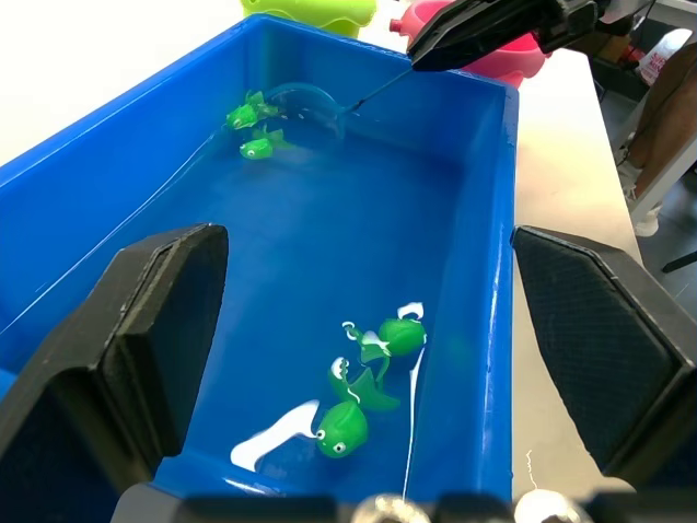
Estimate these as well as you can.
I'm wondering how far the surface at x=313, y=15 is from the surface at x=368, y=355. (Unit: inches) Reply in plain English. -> 9.7 in or so.
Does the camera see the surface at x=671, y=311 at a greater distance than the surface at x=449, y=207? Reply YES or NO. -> NO
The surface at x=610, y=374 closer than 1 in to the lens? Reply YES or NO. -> NO
